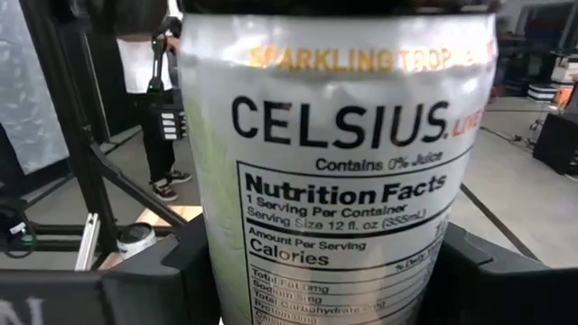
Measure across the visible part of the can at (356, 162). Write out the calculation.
Physical size ≈ 5.1 cm
Endpoints: (195, 162), (466, 162)
Apparent size = 466 − 195 = 271 px
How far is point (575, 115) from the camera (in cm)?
275.9
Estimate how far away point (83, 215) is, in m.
2.272
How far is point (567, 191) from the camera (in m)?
2.460
